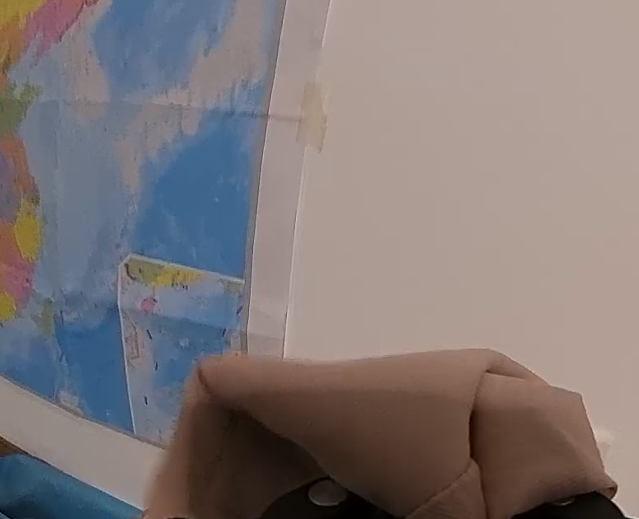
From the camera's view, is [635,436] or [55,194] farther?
[55,194]

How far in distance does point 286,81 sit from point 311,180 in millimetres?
72

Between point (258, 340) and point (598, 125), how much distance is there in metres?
0.292

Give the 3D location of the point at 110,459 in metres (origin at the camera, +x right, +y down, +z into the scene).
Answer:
(-0.245, 0.215, 0.509)

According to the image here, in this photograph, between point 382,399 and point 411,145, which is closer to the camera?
point 382,399

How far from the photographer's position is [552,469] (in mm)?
71

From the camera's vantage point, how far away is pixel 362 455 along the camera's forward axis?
3.08 inches

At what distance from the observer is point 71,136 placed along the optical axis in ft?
1.375

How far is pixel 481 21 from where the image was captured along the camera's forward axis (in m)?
0.296

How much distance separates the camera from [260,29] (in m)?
0.342

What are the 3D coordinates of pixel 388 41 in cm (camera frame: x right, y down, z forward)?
(4.1, -14.5, 31.8)

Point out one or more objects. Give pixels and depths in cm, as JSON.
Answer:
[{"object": "dusty-pink garment", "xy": [401, 437], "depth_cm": 7.7}, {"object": "map", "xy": [88, 108], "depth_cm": 40.6}]

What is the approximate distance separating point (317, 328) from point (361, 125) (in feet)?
0.489

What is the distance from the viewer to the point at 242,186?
0.374 m

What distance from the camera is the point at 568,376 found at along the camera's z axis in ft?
1.075

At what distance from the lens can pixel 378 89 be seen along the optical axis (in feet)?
1.075

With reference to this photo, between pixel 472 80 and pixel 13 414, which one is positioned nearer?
pixel 472 80

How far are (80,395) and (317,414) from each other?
0.503m
